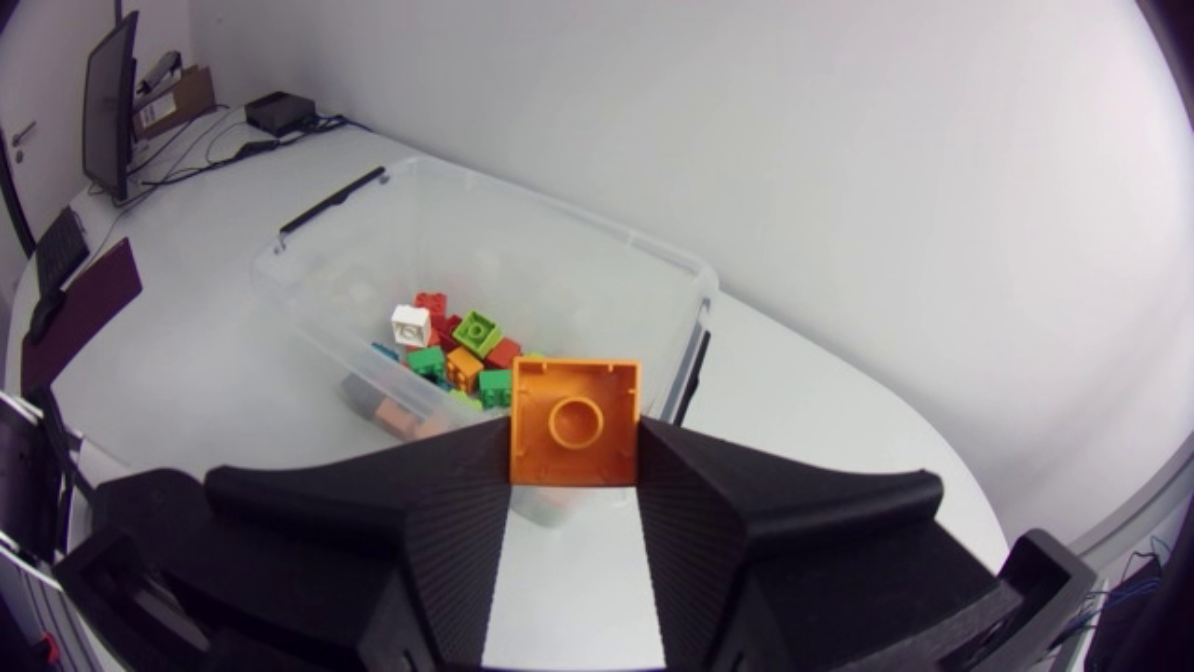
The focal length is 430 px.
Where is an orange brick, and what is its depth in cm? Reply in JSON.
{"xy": [573, 420], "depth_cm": 9.5}
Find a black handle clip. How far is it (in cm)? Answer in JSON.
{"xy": [334, 200], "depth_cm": 27.1}
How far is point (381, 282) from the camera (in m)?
0.35
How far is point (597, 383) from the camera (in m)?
0.10
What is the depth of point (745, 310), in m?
0.54
